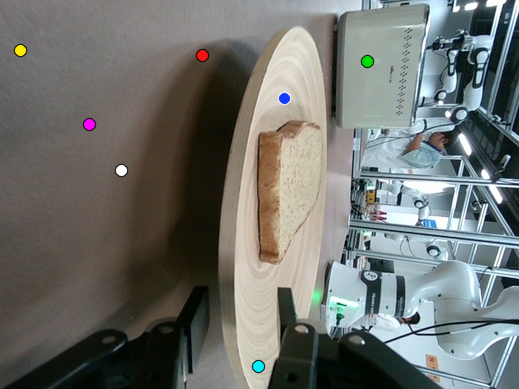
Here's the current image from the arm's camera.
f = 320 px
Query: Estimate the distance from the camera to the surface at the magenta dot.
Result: ~12.1cm
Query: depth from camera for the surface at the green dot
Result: ~65.2cm
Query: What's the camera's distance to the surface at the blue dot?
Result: ~27.5cm
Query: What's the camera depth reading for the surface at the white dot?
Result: ~13.9cm
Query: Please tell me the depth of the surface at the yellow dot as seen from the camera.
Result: ~9.6cm
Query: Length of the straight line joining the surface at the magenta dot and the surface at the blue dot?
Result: ~18.6cm
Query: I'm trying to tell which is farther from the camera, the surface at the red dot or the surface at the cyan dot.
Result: the surface at the cyan dot
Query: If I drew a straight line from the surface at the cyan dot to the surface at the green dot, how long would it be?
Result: ~62.8cm
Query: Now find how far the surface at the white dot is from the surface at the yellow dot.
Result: ~5.5cm
